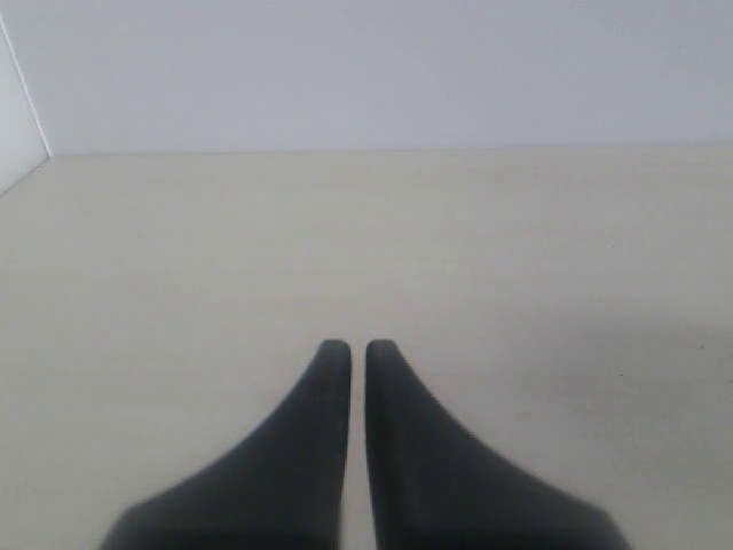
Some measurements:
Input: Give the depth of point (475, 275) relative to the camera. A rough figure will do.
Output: 0.46 m
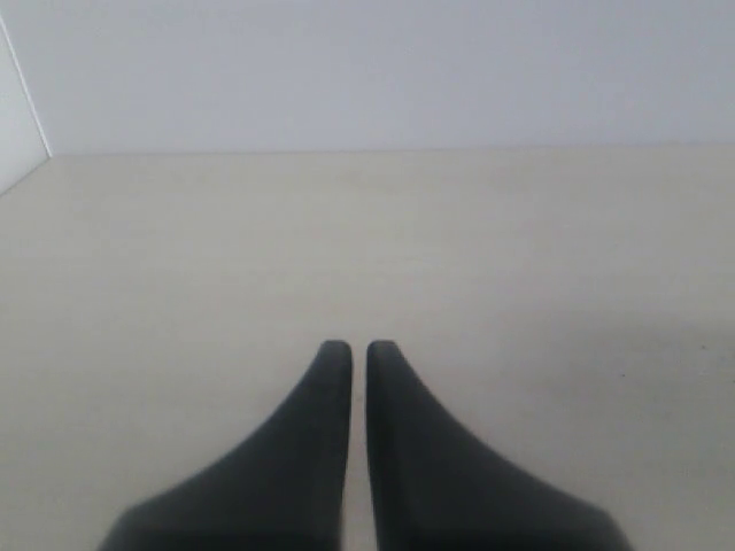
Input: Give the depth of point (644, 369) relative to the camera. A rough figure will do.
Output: 0.37 m
